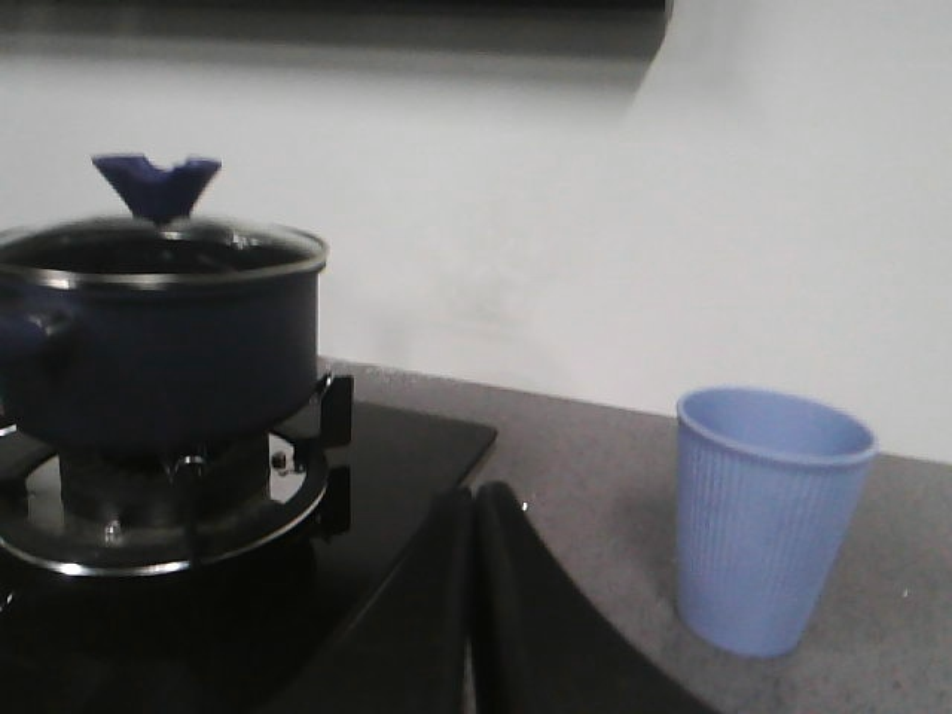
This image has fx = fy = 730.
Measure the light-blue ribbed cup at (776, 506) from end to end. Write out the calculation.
Actual span ≈ 11.8 cm
Edge pixels: (776, 393), (776, 655)
Apparent span = 655 - 393 = 262 px
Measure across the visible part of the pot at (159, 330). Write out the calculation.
Actual span ≈ 14.0 cm
Edge pixels: (157, 452), (165, 171)
Apparent span = sqrt((165 - 157)^2 + (452 - 171)^2) = 281 px
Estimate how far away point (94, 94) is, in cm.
68.6
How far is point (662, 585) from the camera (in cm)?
37.5
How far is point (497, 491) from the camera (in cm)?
10.9
